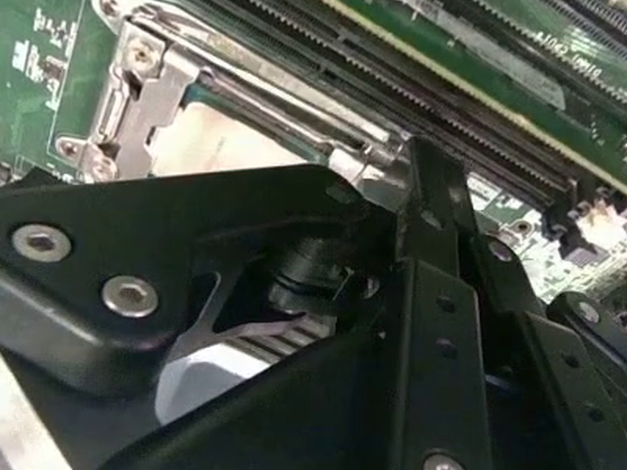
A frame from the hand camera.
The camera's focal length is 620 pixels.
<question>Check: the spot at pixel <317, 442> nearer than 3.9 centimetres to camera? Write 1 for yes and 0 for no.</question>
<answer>0</answer>
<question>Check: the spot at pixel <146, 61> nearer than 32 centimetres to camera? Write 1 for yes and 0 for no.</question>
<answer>1</answer>
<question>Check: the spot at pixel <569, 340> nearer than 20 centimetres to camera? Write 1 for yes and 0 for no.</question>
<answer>1</answer>
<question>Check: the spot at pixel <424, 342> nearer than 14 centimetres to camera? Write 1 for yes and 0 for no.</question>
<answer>1</answer>
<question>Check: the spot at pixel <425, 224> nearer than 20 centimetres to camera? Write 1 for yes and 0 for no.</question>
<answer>1</answer>
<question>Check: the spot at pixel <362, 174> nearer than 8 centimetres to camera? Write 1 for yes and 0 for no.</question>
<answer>0</answer>
